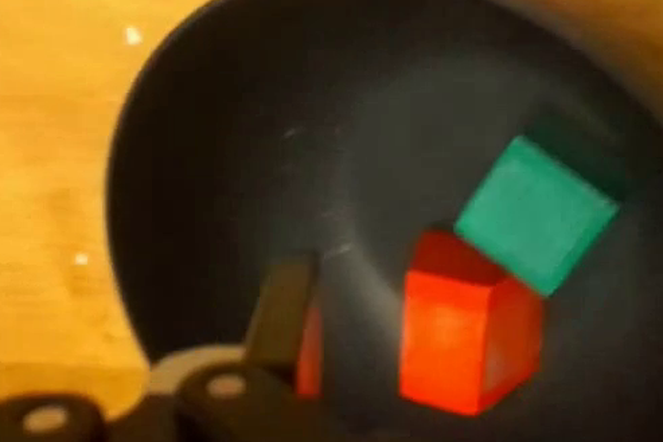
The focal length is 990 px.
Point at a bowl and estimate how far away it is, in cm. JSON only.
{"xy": [385, 65], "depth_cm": 27.4}
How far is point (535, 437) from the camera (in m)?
0.288
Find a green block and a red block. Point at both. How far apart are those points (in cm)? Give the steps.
Green block: pixel (538, 214), depth ~ 25.7 cm
Red block: pixel (470, 333), depth ~ 26.7 cm
Gap in the image plane ~ 3.7 cm
Depth gap = 26.7 - 25.7 = 1.0 cm
Straight-line distance = sqrt(gap in the image plane**2 + depth gap**2) = sqrt(3.7**2 + 1.0**2) = 3.8 cm
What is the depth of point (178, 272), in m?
0.280
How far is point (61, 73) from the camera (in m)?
0.336
